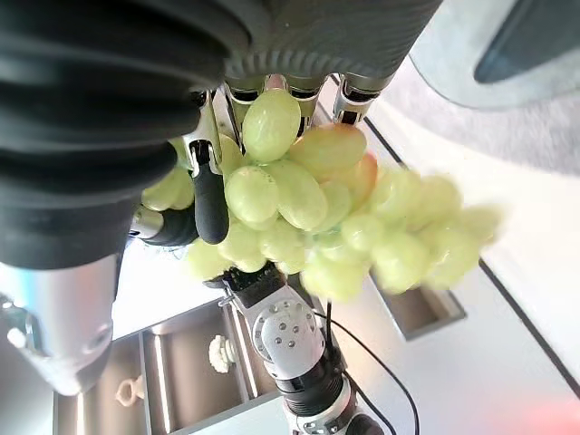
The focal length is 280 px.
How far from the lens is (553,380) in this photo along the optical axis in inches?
45.76

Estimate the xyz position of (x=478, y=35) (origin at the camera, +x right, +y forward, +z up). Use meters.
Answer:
(0.412, 0.589, 0.406)

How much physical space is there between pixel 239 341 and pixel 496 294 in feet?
4.270

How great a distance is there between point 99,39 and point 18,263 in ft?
0.136

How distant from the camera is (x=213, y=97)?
13.2 cm

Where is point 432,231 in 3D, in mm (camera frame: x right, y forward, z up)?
(77, 144, 1)

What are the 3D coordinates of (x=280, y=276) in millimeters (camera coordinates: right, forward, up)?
(3, 250, -38)

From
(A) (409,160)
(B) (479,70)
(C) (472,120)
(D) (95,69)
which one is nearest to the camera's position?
(D) (95,69)

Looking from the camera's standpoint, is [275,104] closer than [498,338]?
Yes

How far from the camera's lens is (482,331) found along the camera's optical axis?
1272 millimetres

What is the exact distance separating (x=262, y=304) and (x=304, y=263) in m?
0.102

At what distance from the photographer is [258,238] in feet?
0.512

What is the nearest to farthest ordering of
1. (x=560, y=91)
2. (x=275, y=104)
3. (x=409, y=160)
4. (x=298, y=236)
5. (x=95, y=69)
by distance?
(x=95, y=69) → (x=275, y=104) → (x=298, y=236) → (x=560, y=91) → (x=409, y=160)

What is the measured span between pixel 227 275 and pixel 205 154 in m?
0.152

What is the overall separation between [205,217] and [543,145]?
1.244 metres

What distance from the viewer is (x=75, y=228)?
0.183 feet

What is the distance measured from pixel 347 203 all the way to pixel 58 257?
11.8cm

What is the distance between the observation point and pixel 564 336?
1.165 m

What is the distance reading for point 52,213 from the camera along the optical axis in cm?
5.2

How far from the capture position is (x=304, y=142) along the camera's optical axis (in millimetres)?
140

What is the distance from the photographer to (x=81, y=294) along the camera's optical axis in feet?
0.212

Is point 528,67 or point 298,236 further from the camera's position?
point 528,67

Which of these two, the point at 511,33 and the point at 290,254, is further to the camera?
the point at 511,33
